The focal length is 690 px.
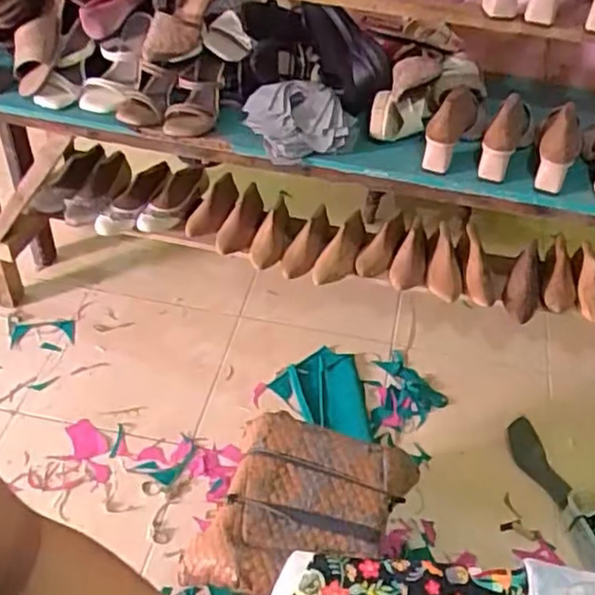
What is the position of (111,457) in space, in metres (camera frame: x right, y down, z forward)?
(-0.404, 0.351, 1.522)

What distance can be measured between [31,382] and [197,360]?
38.8 cm

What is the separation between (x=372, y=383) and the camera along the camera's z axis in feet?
5.479

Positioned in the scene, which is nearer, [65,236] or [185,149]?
[185,149]

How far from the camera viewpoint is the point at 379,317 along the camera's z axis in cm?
179.8

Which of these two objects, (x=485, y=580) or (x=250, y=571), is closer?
(x=485, y=580)

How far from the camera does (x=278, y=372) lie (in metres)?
1.677

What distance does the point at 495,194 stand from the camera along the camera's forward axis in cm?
122.8

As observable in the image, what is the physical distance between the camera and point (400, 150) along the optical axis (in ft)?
4.163

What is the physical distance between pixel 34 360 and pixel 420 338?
0.956 m

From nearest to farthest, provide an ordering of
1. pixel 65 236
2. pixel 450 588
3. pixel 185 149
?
pixel 450 588, pixel 185 149, pixel 65 236

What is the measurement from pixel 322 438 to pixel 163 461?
0.437 metres

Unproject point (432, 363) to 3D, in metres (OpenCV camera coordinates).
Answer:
(0.338, 0.165, 1.693)

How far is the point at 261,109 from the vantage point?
1.249 m

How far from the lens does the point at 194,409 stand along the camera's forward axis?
1.603 m

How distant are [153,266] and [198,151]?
701 mm

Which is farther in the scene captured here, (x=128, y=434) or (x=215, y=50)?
(x=128, y=434)

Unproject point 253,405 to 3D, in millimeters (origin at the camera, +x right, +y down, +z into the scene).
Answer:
(-100, 254, 1613)

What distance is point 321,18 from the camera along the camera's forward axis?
1310 millimetres

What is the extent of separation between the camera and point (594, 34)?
1.105 metres

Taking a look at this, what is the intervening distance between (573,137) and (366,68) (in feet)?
1.324

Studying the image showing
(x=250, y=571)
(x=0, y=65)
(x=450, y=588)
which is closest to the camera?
(x=450, y=588)

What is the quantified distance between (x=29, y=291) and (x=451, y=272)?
1099 mm
